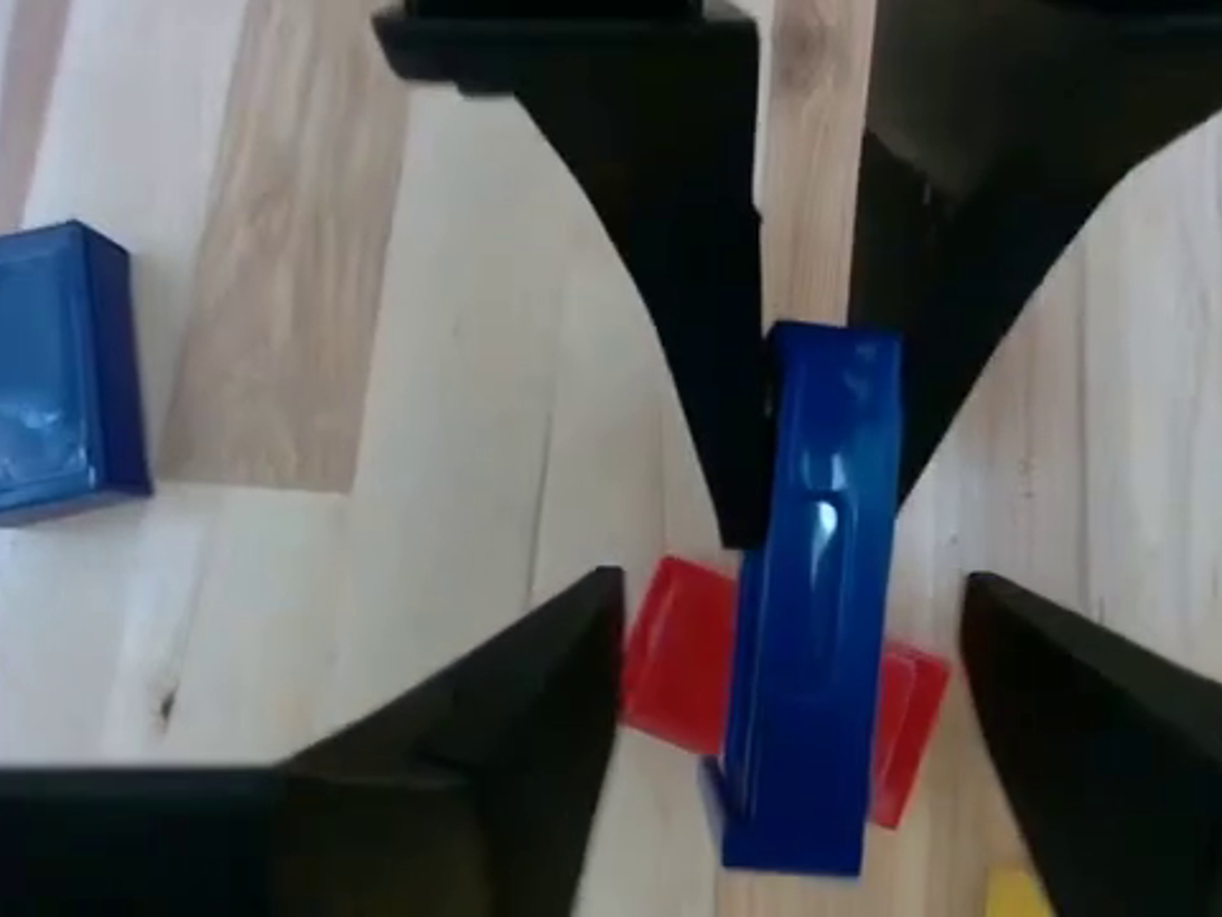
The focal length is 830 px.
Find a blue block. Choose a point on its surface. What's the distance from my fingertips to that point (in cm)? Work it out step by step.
Where the fingertips would meet: at (800, 606), depth ≈ 10.9 cm
Blue block: at (36, 380), depth ≈ 17.5 cm
Forward = object depth - fingertip depth = 17.5 - 10.9 = 6.6 cm
Right of the fingertips ≈ -15.6 cm
Down from the fingertips ≈ -3.6 cm
Total distance = sqrt(forward^2 + right^2 + down^2) = sqrt(6.6^2 + (-15.6)^2 + (-3.6)^2) = 17.3 cm
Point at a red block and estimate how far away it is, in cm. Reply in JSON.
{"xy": [681, 638], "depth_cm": 16.4}
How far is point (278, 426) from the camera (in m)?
0.189
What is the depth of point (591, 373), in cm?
19.0
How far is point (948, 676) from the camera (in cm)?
16.2
